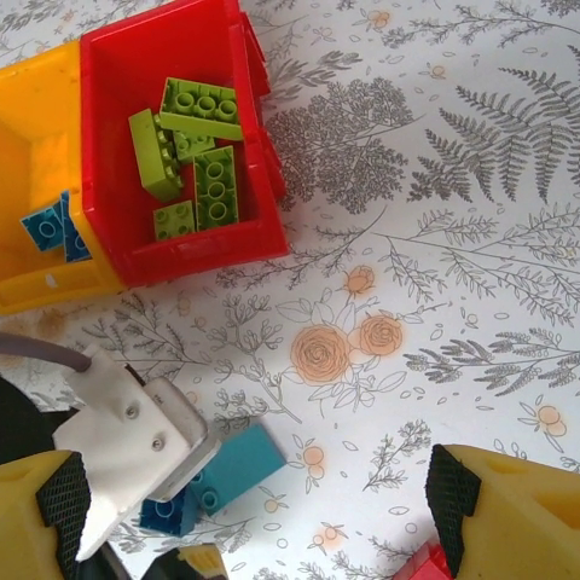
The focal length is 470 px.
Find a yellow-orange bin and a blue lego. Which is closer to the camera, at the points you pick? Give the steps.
Yellow-orange bin: at (15, 117), depth ≈ 39.6 cm
Blue lego: at (249, 458), depth ≈ 29.5 cm
Compare the depths: 29.5 < 39.6
Closer: blue lego
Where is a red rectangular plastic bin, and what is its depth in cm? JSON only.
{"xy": [201, 41], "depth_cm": 34.0}
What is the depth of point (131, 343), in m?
0.359
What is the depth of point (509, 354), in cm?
28.1
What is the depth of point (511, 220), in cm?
29.7
